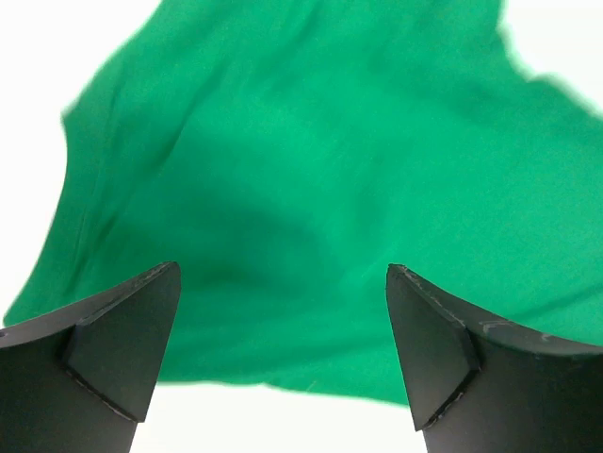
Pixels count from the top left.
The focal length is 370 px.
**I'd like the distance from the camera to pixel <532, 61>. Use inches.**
9.9 in.

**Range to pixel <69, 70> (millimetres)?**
195 mm.

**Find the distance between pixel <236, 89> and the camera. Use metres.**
0.212 m.

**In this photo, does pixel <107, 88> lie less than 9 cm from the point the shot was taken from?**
No.

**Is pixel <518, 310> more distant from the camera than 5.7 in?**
Yes.

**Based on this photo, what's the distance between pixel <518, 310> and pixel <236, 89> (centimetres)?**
24.2 cm.

